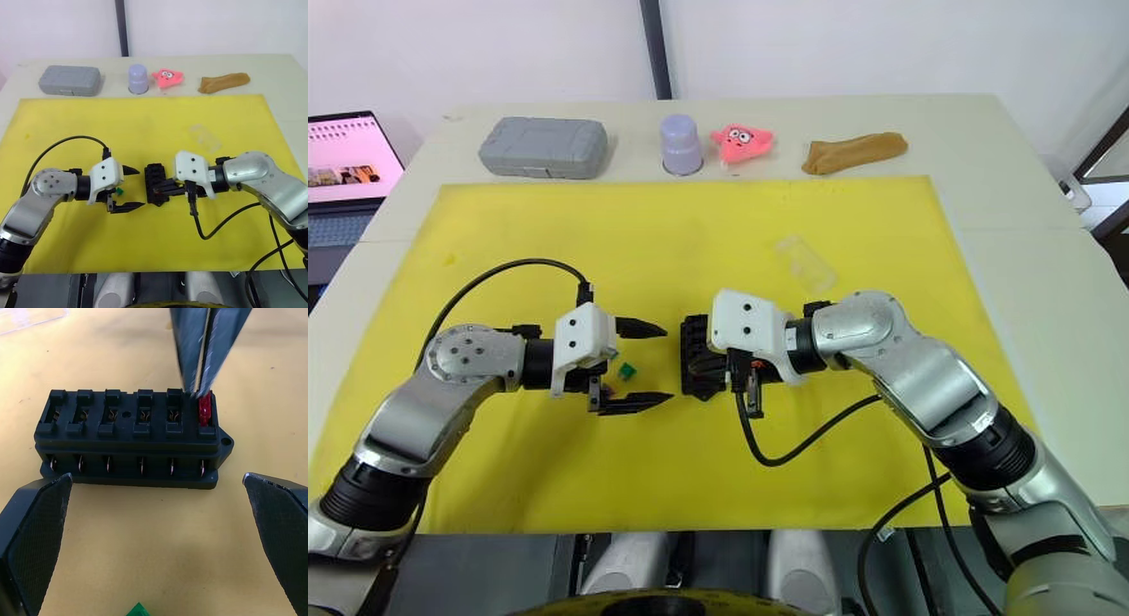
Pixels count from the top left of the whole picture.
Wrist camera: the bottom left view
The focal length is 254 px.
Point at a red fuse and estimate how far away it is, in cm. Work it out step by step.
Pixel: (204, 410)
Endpoints: (204, 396), (205, 426)
Size in pixels = sqrt((205 - 204)^2 + (426 - 396)^2) = 30 px
Physical size: about 1.4 cm
Depth = focal length * physical size / size in pixels = 254 * 1.4 / 30 = 11.9 cm
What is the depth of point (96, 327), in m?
0.22
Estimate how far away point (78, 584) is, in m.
0.11
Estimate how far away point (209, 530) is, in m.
0.12
